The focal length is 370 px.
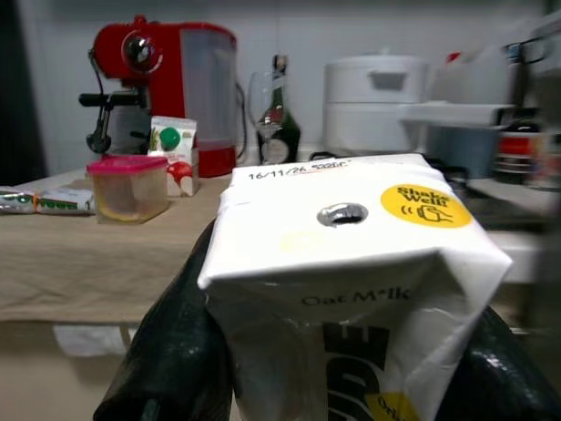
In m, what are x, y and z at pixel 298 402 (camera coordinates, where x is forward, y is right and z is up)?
(0.071, 0.003, -0.037)

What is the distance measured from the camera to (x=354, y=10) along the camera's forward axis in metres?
0.821

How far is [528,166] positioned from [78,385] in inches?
29.64

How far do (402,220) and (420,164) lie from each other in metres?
0.023

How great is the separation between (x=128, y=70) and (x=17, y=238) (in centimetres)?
40.4

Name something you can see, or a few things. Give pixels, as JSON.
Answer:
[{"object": "oat milk carton", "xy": [351, 256]}]

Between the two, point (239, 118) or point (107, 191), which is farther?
point (239, 118)

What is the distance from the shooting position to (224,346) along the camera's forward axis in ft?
0.207

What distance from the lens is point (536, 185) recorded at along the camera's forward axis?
61.6 centimetres

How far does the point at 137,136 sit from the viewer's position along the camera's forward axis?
0.862 meters

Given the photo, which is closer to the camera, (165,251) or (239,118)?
(165,251)

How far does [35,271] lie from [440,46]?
88.6 cm

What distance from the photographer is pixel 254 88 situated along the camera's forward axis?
2.767 ft

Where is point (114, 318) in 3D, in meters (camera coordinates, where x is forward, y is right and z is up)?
(0.365, -0.165, -0.107)

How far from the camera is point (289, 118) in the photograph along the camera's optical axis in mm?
768

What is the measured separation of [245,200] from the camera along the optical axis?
7.1cm

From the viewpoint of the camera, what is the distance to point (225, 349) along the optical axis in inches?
2.51

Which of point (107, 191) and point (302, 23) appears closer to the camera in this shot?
point (107, 191)
